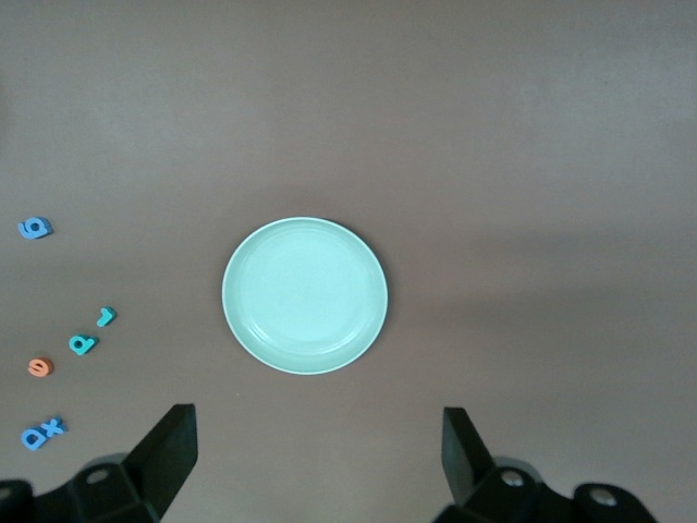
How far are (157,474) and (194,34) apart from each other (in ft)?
1.59

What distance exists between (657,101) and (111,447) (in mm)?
824

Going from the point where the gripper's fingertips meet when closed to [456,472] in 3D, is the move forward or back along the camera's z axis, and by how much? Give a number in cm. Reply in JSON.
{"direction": "back", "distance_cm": 3.6}

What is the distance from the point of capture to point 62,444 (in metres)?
0.59

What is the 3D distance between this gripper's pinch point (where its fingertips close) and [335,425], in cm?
44.1

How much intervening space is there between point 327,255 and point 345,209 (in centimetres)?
6.0

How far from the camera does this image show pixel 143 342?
0.55 metres

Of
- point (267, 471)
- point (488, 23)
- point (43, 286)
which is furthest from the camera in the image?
point (267, 471)

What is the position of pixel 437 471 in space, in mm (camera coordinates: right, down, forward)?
(120, 291, 586)

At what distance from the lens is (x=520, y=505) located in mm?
95

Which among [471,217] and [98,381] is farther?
[98,381]

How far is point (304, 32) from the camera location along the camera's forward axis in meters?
0.46

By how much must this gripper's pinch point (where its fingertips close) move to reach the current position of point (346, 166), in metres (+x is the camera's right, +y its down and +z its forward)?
(0.006, -0.173, 0.331)

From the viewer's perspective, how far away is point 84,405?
57.7 centimetres

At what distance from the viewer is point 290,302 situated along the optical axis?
0.53m

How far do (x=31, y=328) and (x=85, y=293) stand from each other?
0.09m

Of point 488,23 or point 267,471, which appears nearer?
point 488,23

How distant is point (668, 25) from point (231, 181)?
51.4cm

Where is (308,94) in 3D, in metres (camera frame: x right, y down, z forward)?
(-0.048, -0.192, 0.477)

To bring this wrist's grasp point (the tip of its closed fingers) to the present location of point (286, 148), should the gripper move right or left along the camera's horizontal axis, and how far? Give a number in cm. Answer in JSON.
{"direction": "left", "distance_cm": 6.4}

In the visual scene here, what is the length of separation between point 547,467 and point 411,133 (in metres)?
0.49

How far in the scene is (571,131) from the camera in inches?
18.88

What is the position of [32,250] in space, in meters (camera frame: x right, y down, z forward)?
(-0.403, -0.017, 0.527)

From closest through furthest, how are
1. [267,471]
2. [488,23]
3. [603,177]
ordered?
[488,23] < [603,177] < [267,471]

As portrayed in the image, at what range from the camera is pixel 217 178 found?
50.1 centimetres

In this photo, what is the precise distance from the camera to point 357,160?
19.40 inches
